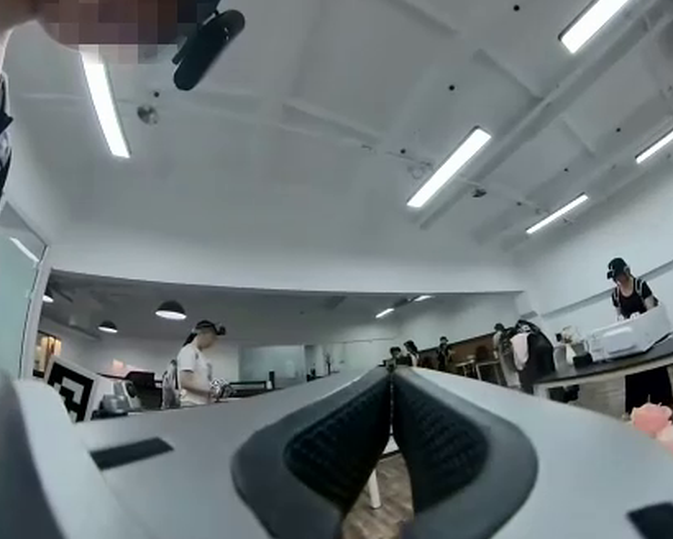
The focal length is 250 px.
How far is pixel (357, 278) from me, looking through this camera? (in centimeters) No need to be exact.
382 cm.
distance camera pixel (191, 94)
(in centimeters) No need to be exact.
Roughly 241 cm.
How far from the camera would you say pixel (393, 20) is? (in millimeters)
1687 mm, roughly.
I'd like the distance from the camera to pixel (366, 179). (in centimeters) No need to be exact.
Approximately 380 cm.
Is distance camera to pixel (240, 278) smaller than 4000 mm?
yep
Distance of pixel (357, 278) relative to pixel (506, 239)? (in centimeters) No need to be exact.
Just about 423 cm.
